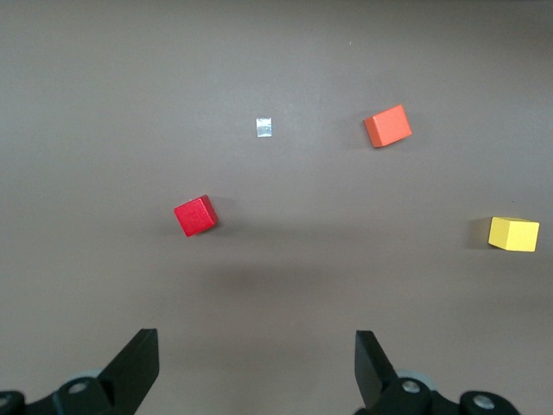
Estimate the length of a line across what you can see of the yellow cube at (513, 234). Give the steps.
Real span ≈ 5.5 cm
Edge pixels: (511, 251), (515, 218)
Span in the image = sqrt((515 - 511)^2 + (251 - 218)^2) = 33 px
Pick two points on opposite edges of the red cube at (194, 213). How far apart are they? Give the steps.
Real span ≈ 5.1 cm
Edge pixels: (189, 200), (203, 231)
Span in the image = sqrt((203 - 189)^2 + (231 - 200)^2) = 34 px
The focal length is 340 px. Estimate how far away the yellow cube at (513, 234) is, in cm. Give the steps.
Depth = focal length * real span / span in the image = 340 * 5.5 / 33 = 56.7 cm
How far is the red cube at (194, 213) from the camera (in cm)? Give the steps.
Depth = focal length * real span / span in the image = 340 * 5.1 / 34 = 51.0 cm
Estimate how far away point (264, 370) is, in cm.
61.8
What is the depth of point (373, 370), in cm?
11.9
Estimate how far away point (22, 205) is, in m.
0.559
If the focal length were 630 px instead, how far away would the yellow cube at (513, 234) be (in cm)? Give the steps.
Depth = focal length * real span / span in the image = 630 * 5.5 / 33 = 105.0 cm
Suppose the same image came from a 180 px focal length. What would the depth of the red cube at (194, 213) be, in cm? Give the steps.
Depth = focal length * real span / span in the image = 180 * 5.1 / 34 = 27.0 cm
